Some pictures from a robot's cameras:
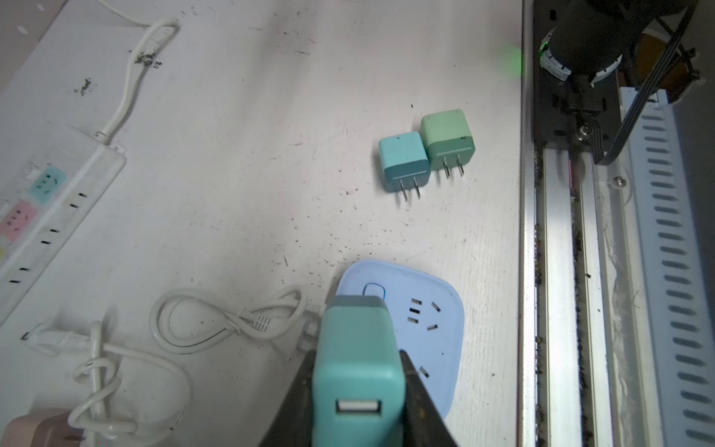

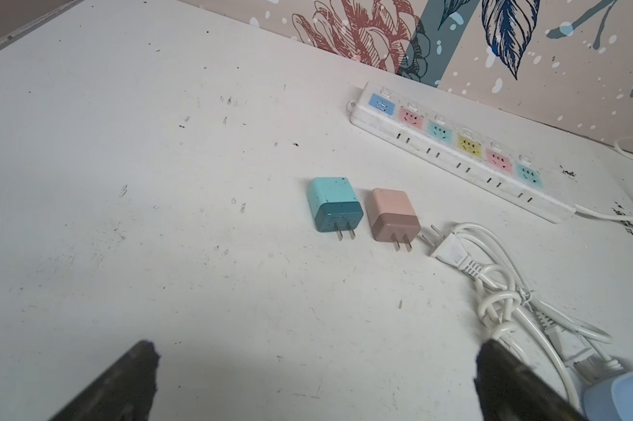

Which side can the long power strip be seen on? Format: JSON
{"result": "right"}

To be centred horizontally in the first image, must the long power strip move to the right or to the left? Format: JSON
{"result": "right"}

